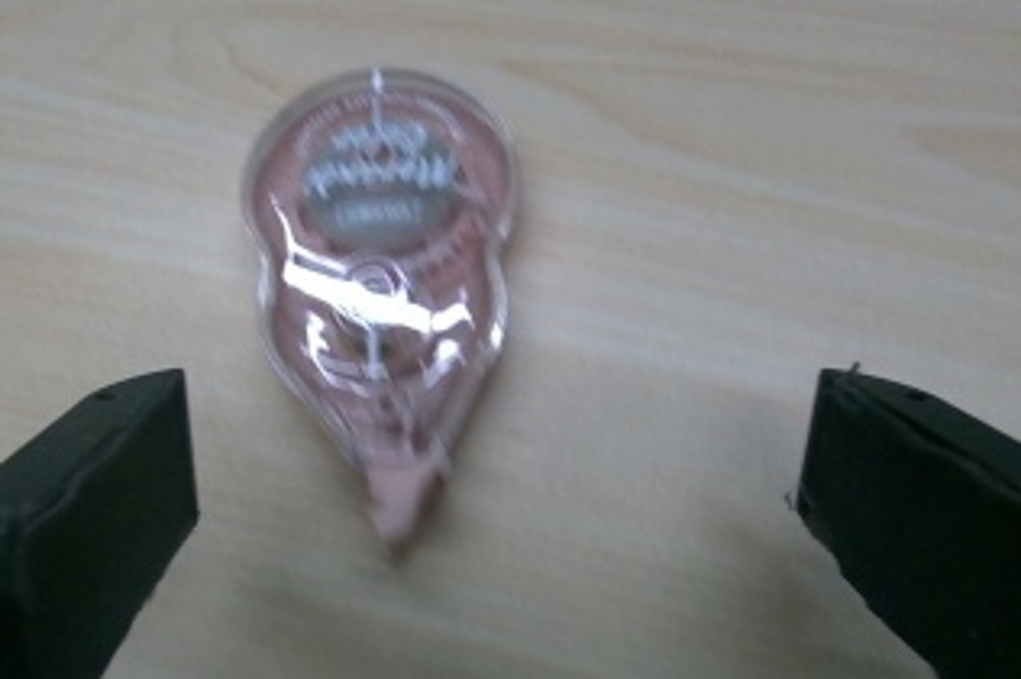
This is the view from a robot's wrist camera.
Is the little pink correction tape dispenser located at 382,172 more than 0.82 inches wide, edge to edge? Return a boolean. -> true
